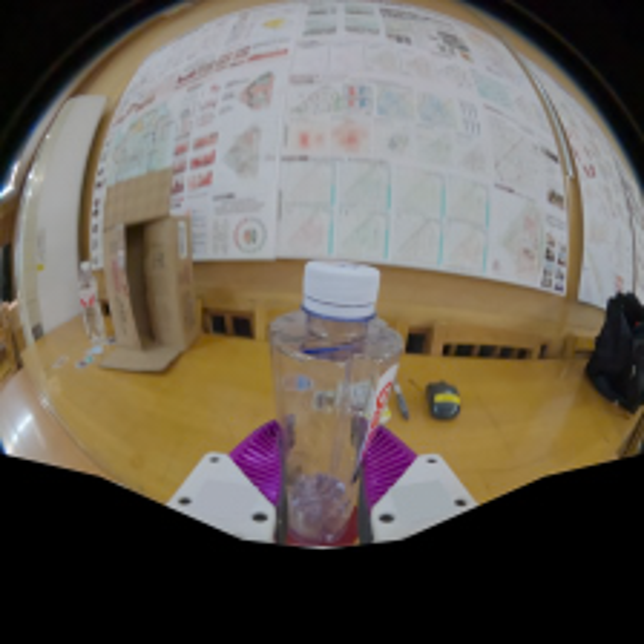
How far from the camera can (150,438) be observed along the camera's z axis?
263 mm

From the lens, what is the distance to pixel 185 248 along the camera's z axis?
0.485 metres

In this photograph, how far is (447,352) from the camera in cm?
58.2

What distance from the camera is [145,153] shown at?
503 mm

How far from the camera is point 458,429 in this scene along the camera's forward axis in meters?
0.316

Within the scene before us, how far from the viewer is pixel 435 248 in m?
0.502

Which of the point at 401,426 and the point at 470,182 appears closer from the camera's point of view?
the point at 401,426

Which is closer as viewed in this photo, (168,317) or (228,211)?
(168,317)

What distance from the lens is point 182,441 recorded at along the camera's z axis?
0.900ft

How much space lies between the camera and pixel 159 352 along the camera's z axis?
1.572ft

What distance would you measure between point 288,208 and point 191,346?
0.392m

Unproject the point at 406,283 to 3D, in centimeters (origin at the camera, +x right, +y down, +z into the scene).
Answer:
(19.6, -8.8, 55.7)

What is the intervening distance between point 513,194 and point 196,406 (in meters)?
0.811

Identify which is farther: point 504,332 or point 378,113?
point 504,332

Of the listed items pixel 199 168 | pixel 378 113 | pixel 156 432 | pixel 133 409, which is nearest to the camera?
pixel 156 432

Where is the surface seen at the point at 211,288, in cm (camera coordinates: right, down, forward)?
(-30.2, -8.8, 63.5)

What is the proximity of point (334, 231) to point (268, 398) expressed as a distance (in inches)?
14.42

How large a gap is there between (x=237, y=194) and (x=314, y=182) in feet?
0.615

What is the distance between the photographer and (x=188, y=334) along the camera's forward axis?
526 millimetres

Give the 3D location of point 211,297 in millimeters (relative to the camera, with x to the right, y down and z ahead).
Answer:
(-305, -65, 644)

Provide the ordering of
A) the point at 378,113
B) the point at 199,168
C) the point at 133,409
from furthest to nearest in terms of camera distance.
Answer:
the point at 199,168 > the point at 378,113 > the point at 133,409

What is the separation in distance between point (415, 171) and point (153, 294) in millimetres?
646

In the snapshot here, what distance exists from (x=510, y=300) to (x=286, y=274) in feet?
1.930
